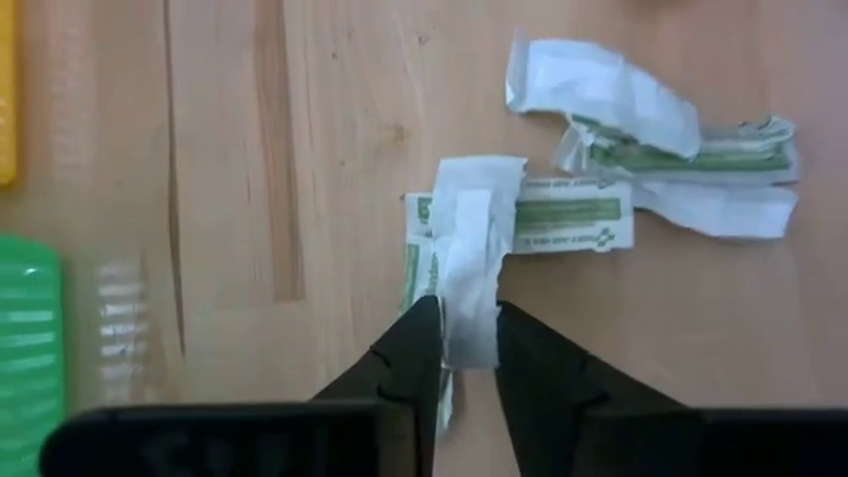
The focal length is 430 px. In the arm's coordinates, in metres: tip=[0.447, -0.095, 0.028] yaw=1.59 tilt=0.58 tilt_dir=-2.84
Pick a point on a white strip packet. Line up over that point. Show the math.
White strip packet: at (471, 252)
Going straight down, the gripper lands at: (467, 317)
Error right in the picture ≈ 0.002 m
Error up in the picture ≈ 0.016 m
Picture right, in the arm's axes = (cos(yaw), sin(yaw)) = (cos(1.59), sin(1.59)) = (-0.019, 1.000)
Picture up, in the arm's axes = (-sin(yaw), cos(yaw)) = (-1.000, -0.019)
Move = error right · picture right + error up · picture up = 0.002 · (-0.019, 1.000) + 0.016 · (-1.000, -0.019) = (-0.016, 0.002) m
New position = tip + move = (0.447, -0.095) + (-0.016, 0.002) = (0.431, -0.093) m
Distance to move = √((-0.016)² + 0.002²) = 0.016 m
Lined up before moving (within 0.02 m)? 0.016 < 0.02, so yes
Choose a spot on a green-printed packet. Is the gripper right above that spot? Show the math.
Green-printed packet: at (570, 219)
Going straight down, the gripper lands at: (467, 317)
Error right in the picture ≈ 0.027 m
Error up in the picture ≈ 0.025 m
Picture right, in the arm's axes = (cos(yaw), sin(yaw)) = (cos(1.59), sin(1.59)) = (-0.019, 1.000)
Picture up, in the arm's axes = (-sin(yaw), cos(yaw)) = (-1.000, -0.019)
Move = error right · picture right + error up · picture up = 0.027 · (-0.019, 1.000) + 0.025 · (-1.000, -0.019) = (-0.026, 0.027) m
New position = tip + move = (0.447, -0.095) + (-0.026, 0.027) = (0.421, -0.068) m
Distance to move = √((-0.026)² + 0.027²) = 0.037 m
Lined up (within 0.02 m)? 0.037 ≥ 0.02, so no
